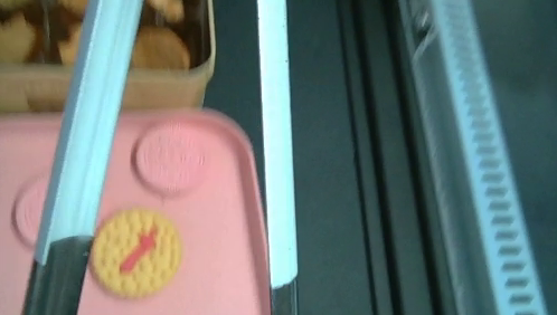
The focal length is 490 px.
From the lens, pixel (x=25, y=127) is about 10.8 in away.
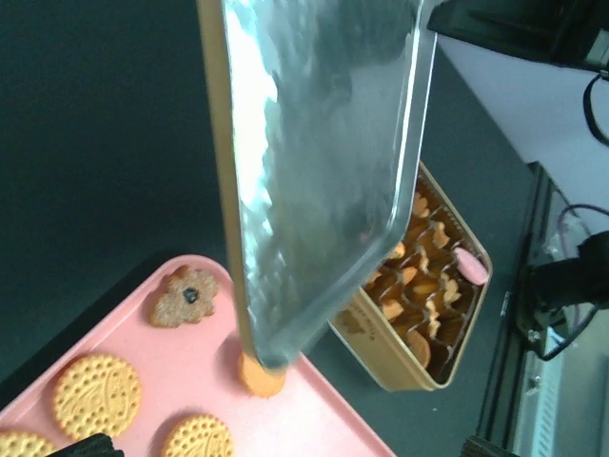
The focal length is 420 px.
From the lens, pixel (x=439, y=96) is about 25.2 in away.
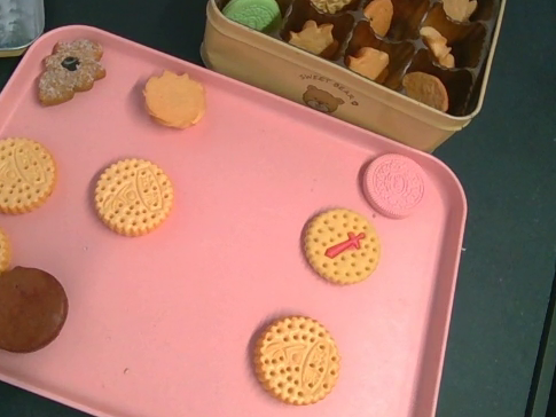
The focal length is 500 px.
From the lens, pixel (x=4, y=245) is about 10.3 in away.
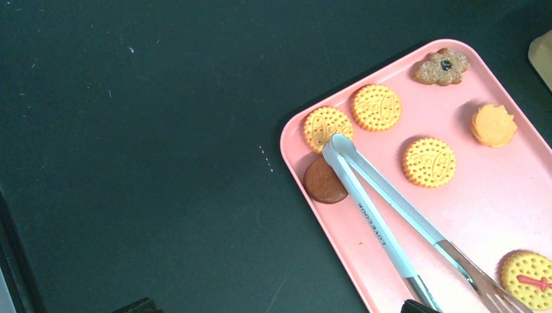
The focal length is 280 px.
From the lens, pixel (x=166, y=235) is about 10.9 in away.
